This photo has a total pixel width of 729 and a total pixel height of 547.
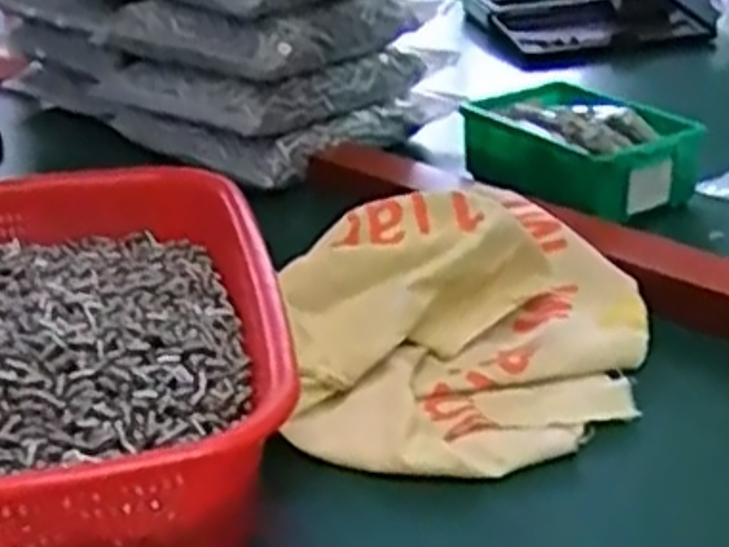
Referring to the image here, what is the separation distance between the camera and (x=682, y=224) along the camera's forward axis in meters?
0.74

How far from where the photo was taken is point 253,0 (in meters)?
0.73

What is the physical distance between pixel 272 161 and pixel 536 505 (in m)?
0.38

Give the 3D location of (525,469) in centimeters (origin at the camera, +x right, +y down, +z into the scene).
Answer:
(6.8, 8.4, 47.4)

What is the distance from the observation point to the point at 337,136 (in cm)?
80.8

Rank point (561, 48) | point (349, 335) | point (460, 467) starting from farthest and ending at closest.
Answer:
point (561, 48)
point (349, 335)
point (460, 467)

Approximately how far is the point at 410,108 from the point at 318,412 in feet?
1.39

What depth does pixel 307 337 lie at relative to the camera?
0.52 metres

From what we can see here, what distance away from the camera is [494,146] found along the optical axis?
2.445ft

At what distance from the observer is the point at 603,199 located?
0.69 m

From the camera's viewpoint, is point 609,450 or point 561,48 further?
point 561,48

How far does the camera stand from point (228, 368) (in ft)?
1.54

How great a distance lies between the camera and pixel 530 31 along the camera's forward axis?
1.10m

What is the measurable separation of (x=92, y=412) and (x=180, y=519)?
6.3 centimetres

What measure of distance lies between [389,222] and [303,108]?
0.24 meters

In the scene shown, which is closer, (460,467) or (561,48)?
(460,467)

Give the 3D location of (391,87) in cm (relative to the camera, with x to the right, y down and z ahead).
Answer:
(2.0, -14.2, 84.6)

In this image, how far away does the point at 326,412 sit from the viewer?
0.50 meters

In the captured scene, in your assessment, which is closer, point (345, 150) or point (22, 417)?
point (22, 417)

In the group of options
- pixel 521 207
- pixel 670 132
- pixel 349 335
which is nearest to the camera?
pixel 349 335

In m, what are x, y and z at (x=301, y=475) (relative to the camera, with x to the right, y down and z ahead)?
(-0.026, 0.083, 0.462)

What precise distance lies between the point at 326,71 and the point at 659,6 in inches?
20.27

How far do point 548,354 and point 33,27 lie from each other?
60.6 centimetres
